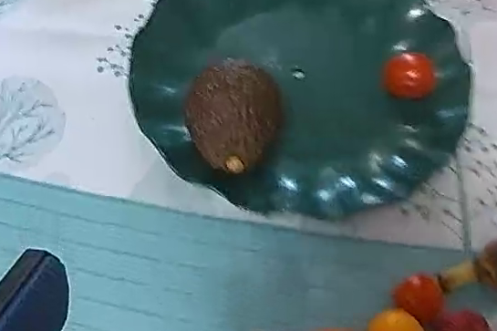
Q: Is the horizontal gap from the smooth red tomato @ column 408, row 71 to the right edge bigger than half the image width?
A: No
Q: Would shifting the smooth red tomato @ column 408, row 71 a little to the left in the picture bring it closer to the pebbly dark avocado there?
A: Yes
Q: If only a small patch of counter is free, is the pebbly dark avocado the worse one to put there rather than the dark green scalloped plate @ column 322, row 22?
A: No
